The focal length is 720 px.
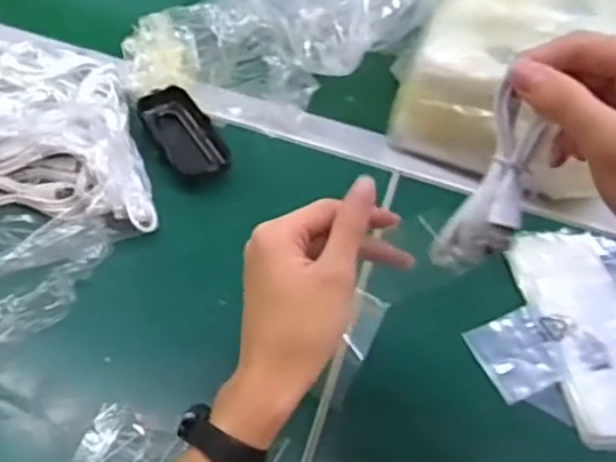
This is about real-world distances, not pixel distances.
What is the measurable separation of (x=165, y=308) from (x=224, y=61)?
0.243 m

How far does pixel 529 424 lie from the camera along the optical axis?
543 mm

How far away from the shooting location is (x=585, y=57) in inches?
14.44

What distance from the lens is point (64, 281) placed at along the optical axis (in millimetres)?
534

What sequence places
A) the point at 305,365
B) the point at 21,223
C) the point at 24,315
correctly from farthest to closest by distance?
the point at 21,223 > the point at 24,315 > the point at 305,365

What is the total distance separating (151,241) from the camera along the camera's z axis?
1.984 ft

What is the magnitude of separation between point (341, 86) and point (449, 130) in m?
0.151

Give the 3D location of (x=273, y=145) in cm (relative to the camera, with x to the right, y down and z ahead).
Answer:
(-3.4, -8.1, 68.6)

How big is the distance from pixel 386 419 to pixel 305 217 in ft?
0.596

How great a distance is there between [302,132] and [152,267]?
198mm

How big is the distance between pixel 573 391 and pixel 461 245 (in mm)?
238

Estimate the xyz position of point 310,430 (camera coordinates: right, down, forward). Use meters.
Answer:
(0.001, 0.137, 0.492)

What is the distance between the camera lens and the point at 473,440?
20.85 inches

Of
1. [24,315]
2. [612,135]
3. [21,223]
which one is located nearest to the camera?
[612,135]

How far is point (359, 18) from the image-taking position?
62.3 centimetres

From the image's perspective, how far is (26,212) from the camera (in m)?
0.586

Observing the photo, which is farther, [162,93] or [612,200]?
[162,93]

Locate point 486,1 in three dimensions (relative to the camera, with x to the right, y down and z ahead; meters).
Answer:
(0.151, -0.197, 0.654)

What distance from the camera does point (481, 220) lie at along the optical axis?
36.9 centimetres

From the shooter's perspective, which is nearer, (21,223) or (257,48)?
(21,223)

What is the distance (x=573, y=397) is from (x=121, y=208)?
37.4cm

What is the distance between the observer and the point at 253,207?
0.705m

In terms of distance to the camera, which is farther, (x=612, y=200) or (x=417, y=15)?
(x=417, y=15)
